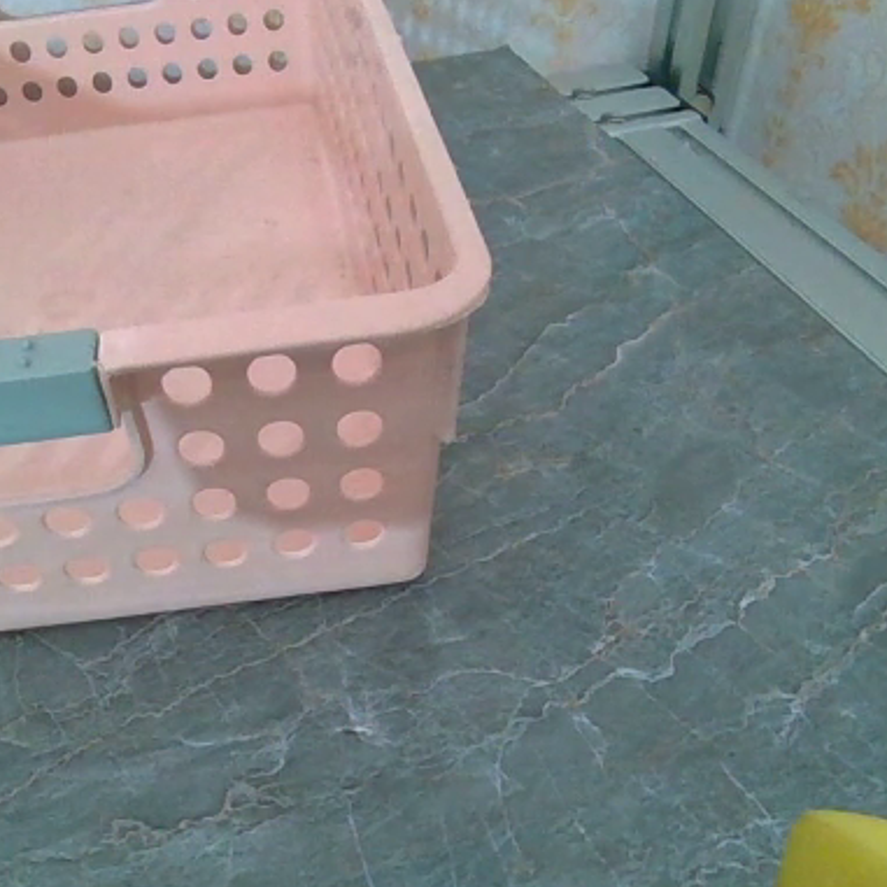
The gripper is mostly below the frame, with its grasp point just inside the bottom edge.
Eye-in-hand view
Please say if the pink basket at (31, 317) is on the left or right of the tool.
left

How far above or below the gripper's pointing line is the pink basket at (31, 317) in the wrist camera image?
up by 3 mm

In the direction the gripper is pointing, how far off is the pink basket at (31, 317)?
221 mm

